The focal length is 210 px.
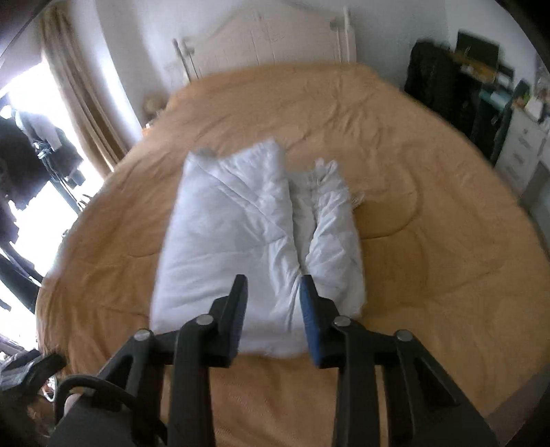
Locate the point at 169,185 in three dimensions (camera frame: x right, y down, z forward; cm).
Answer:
(-31.6, -13.3, 58.9)

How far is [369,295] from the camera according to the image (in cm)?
30.3

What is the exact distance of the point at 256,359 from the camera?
0.883ft

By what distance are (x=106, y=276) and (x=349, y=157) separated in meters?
0.699

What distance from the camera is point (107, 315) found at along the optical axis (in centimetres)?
33.4

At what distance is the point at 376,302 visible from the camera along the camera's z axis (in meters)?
0.293

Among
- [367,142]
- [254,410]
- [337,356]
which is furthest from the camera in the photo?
[367,142]

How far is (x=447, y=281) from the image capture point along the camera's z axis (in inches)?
10.94

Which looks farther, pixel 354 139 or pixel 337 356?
pixel 354 139

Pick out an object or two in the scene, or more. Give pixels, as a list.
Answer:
- white headboard (275, 37)
- black coat (429, 79)
- garment (233, 233)

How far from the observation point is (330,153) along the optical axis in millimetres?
525

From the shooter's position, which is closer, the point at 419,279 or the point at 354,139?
the point at 419,279

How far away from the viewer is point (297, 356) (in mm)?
261

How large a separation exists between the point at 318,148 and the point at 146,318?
582 mm

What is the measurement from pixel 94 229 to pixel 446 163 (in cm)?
116.9

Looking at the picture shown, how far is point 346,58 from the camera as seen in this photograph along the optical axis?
4.338 ft

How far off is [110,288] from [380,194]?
664 mm

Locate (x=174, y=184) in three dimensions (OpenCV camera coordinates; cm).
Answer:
(-29.9, -13.7, 58.9)
